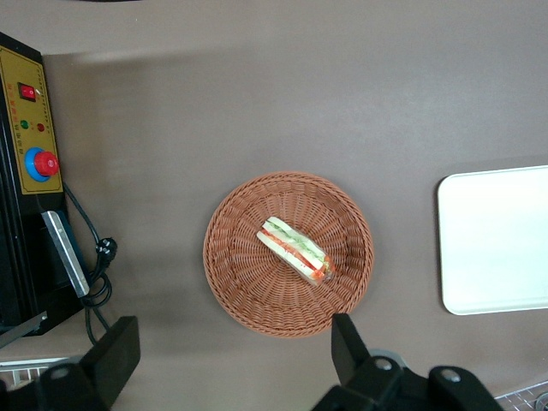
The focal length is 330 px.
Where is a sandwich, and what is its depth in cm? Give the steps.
Location: (296, 251)
Opposite edges: (264, 222), (329, 278)
Size in pixels = √((329 - 264)² + (278 - 222)²) = 86 px
True size ≈ 14.5 cm
Depth = focal length · true size / size in pixels = 330 · 14.5 / 86 = 55.6 cm
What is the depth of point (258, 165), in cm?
61.3
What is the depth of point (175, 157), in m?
0.62
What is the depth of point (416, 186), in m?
0.61
